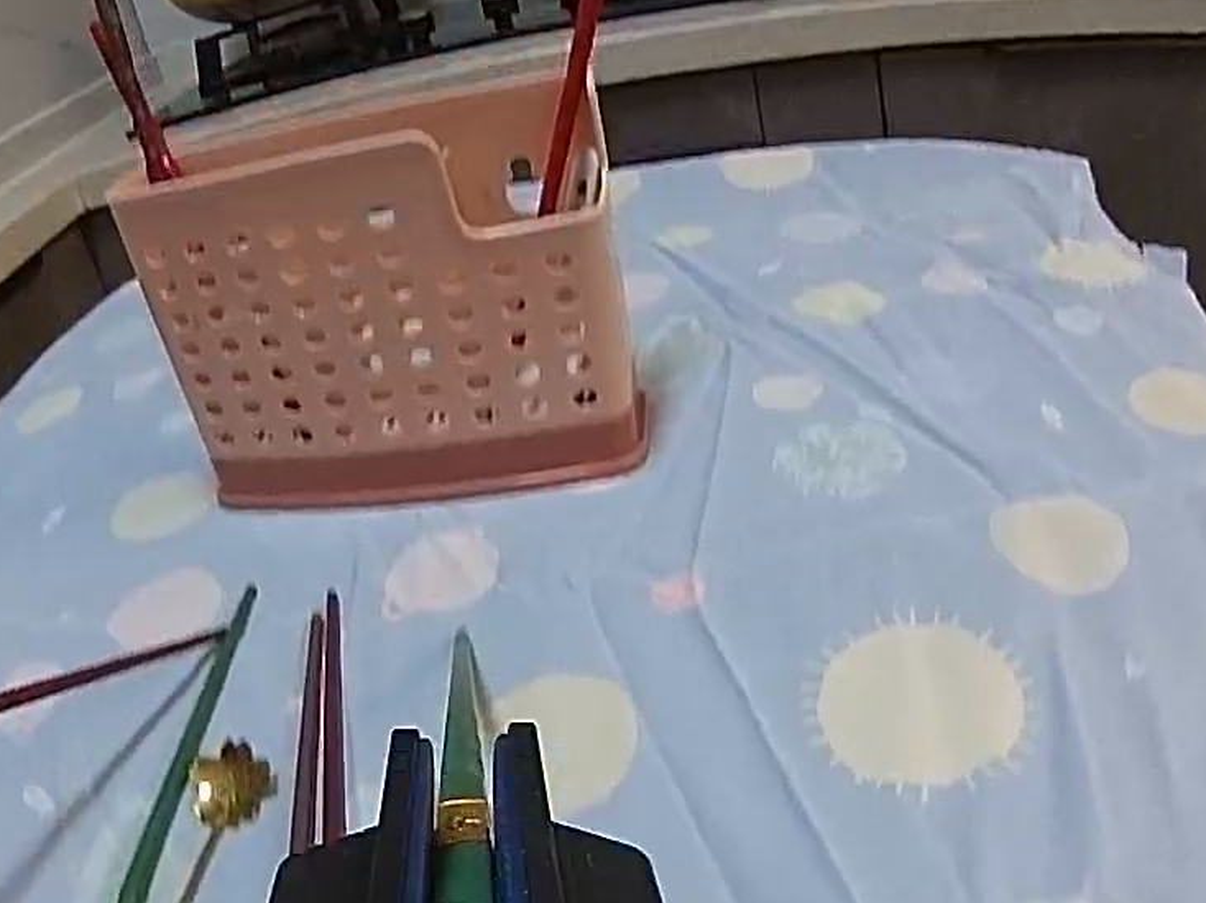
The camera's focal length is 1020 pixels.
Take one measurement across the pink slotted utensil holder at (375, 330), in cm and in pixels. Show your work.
Actual size: about 15.9 cm
Edges: (346, 112), (413, 499)
Apparent size = sqrt((413 - 346)^2 + (499 - 112)^2) = 393 px
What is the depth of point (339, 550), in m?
0.39
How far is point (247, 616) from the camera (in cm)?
36.9
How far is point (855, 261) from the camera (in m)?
0.50
